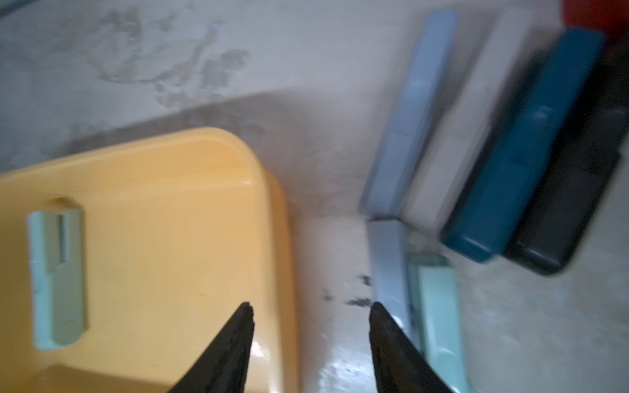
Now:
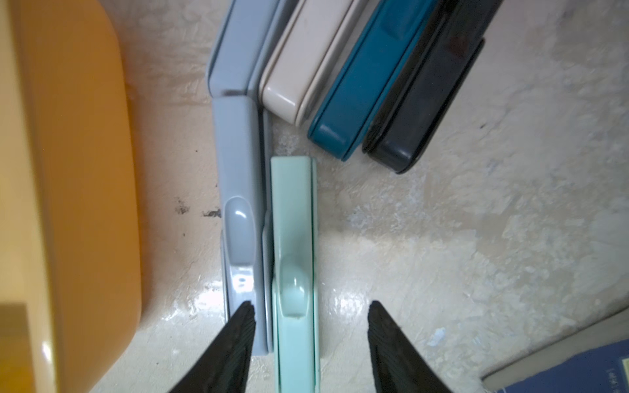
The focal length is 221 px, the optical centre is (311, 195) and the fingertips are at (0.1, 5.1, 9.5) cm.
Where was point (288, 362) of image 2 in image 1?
out of view
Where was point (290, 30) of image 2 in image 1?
[426, 171]
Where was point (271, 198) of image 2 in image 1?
[419, 300]
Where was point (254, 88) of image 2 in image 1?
[399, 211]
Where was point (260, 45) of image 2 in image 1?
[400, 182]
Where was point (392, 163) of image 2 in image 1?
[538, 267]
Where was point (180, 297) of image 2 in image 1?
[326, 377]
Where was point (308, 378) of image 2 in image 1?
out of view
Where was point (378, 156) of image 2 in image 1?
[522, 261]
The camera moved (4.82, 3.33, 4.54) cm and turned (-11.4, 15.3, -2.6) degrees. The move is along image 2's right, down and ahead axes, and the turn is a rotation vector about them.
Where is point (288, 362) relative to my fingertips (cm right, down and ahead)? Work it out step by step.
Same point in image 1: out of view, so can't triangulate
Depth ≈ 12.7 cm
Right of the camera ≈ -1.3 cm
Down from the camera ≈ 9.0 cm
From the fingertips = (right, down, depth) - fingertips = (-1.3, 9.0, 12.7) - (0.1, 5.1, 9.5) = (-1.4, 3.9, 3.2) cm
Is that point where the fingertips would close? no
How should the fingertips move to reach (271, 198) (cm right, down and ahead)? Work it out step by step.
Same point in image 1: (419, 300)
Lens distortion: small
Without the rotation = (419, 300) rotated by (11.4, -15.3, 2.6) degrees = (345, 247)
Parallax in x = 345 - 271 = 74 px
Pixels from centre = 345 - 311 = 34 px
Depth = (focal length * move right - pixels from centre * move ahead) / parallax = (221 * 4.82 - 34 * 4.54) / 74 = (1065.22 - 154.36) / 74 = 910.86 / 74 = 12.3 cm
Right of the camera = (x - centre x) * depth / focal length = (271 - 311) * 12.3 / 221 = -2.2 cm
Down from the camera = (y - centre y) * depth / focal length = (198 - 195) * 12.3 / 221 = 0.2 cm
From the fingertips = (right, down, depth) - fingertips = (-2.2, 0.2, 12.3) - (0.1, 5.1, 9.5) = (-2.3, -4.9, 2.8) cm
Is that point where the fingertips would close? no
